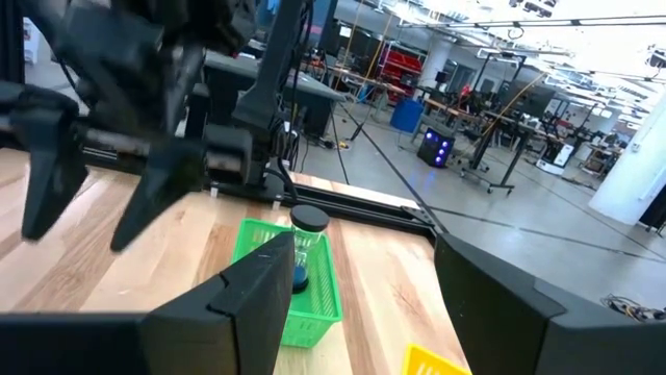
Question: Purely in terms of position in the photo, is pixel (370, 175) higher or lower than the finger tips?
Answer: Pixel (370, 175) is higher in the photo.

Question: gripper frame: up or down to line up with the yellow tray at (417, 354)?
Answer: In the gripper frame, pointing straight at the yellow tray at (417, 354) requires the gripper to move down.

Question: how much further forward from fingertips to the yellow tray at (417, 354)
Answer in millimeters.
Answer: Along the tool axis, the yellow tray at (417, 354) sits beyond the tool tip by 144 millimeters.

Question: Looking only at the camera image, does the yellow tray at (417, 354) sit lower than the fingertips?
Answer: Yes.

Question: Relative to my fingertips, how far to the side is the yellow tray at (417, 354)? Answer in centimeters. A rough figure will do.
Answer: Seen from the wrist camera, the yellow tray at (417, 354) is offset from the fingertips by 7 centimeters right.

